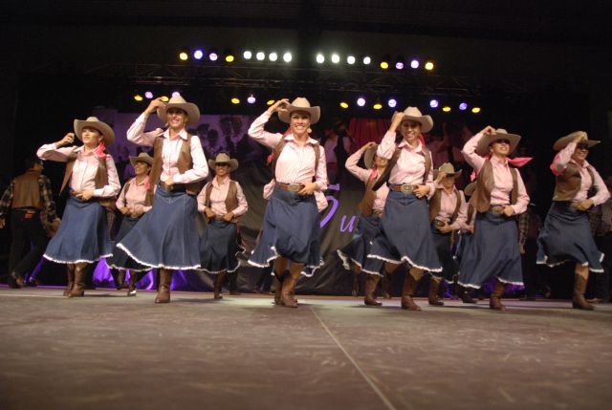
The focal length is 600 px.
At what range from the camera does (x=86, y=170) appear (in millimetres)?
6211

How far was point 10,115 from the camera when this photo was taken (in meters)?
12.2

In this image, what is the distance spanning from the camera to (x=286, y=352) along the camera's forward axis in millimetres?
2586

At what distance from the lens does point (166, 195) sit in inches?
219

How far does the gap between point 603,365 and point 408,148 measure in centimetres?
359

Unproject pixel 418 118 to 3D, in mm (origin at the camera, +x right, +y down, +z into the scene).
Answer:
(1092, -837, 5855)

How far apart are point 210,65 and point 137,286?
420 cm

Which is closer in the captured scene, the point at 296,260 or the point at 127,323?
the point at 127,323

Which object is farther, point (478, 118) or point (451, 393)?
point (478, 118)

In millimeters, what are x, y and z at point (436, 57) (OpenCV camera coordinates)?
(2751, -3104, 12695)

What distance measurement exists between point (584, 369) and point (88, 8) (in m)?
12.0

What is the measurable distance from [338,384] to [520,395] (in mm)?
562

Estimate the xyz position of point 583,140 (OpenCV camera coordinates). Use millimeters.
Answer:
(3000, -702, 6504)

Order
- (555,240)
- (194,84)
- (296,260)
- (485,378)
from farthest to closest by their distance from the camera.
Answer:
1. (194,84)
2. (555,240)
3. (296,260)
4. (485,378)

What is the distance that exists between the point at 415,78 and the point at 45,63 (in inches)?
284

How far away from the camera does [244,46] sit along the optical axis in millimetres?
12453

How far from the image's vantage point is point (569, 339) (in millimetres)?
3367

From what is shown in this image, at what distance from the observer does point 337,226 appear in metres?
10.9

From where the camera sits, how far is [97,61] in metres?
12.4

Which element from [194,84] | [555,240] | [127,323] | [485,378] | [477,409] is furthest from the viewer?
[194,84]

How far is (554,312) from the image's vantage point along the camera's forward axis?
19.3 feet

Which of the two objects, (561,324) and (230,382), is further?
(561,324)

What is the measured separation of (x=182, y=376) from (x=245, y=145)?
9242 millimetres
